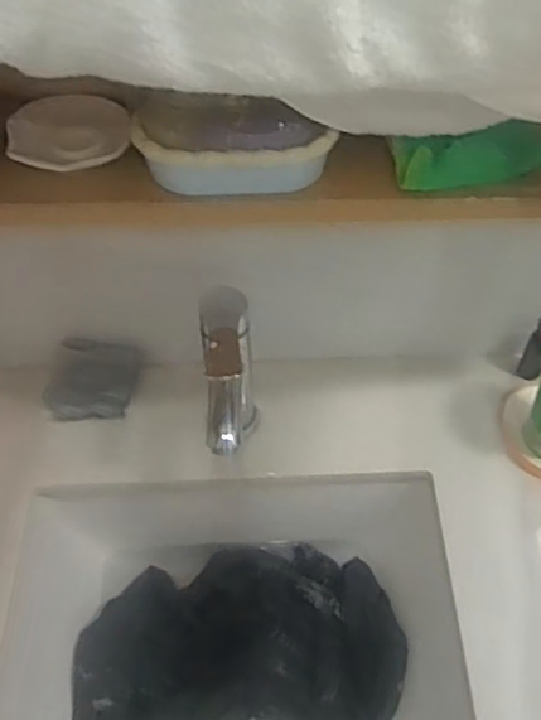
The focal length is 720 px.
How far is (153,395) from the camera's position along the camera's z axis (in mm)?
773

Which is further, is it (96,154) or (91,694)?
(91,694)

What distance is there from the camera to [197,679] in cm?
70.7

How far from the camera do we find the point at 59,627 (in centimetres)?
71.4

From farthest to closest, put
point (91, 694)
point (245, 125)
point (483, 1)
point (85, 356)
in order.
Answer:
point (85, 356) > point (91, 694) > point (245, 125) > point (483, 1)

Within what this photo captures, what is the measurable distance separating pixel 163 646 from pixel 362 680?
0.651 ft

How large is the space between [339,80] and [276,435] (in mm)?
442

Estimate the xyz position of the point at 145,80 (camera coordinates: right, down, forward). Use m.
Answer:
(-0.063, -0.141, 0.366)

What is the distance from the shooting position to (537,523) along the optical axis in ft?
2.275

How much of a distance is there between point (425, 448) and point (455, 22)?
18.45 inches

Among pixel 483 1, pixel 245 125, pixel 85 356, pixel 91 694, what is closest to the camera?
pixel 483 1

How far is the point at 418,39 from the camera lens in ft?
1.150

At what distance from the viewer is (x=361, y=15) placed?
1.115 feet

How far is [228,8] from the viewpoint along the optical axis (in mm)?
334

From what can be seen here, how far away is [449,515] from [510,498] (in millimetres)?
66

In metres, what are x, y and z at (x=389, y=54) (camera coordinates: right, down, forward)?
(0.059, -0.152, 0.356)

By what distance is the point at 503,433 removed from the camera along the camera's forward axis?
2.420 feet

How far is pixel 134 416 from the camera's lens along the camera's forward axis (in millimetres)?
757

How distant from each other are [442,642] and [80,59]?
0.556 meters

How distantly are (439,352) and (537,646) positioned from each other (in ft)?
1.047

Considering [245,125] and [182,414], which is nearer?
[245,125]

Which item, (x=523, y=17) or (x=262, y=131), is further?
(x=262, y=131)

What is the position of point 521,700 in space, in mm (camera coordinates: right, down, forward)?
(210, 284, 595)
